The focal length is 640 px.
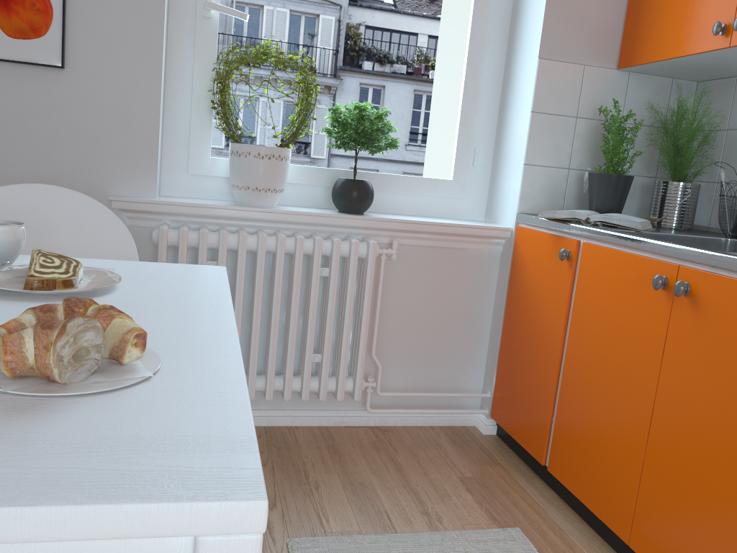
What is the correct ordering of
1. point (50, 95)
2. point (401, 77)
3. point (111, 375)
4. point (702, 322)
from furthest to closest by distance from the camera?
point (401, 77), point (50, 95), point (702, 322), point (111, 375)

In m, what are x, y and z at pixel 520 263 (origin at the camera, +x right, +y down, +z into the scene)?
(0.62, -0.02, 2.31)

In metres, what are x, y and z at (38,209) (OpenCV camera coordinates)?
(-0.70, -0.14, 1.44)

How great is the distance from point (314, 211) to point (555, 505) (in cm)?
124

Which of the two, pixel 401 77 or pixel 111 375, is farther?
pixel 401 77

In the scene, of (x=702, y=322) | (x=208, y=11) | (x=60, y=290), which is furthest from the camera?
(x=208, y=11)

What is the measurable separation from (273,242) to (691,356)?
4.23 ft

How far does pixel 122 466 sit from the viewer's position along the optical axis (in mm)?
421

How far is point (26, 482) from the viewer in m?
0.39

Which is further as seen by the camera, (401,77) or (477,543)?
(401,77)

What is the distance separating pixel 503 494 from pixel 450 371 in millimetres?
585

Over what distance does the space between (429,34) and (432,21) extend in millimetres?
49

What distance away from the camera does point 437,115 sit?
2.48m

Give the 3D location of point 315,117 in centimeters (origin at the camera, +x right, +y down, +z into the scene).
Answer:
(-13, -57, 238)

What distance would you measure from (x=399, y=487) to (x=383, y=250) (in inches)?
31.4

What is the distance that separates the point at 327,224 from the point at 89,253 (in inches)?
37.5

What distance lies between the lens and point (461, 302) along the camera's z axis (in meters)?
2.46

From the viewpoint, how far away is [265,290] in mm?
2286

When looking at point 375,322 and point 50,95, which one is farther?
point 375,322

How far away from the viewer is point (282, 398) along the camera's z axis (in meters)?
2.37

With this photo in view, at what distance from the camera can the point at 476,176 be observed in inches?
101

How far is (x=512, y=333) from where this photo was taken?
2338 mm

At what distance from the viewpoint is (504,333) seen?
2.39 metres
